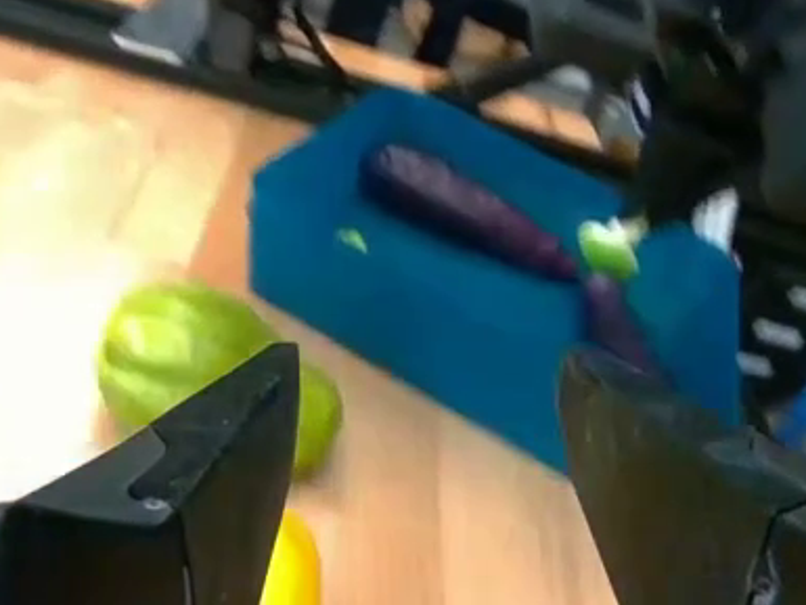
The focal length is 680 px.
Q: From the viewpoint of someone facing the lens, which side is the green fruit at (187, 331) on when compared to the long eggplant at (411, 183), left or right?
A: right
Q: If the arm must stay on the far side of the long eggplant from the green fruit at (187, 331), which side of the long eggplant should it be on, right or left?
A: right
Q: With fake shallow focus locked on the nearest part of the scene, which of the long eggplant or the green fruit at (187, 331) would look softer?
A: the long eggplant
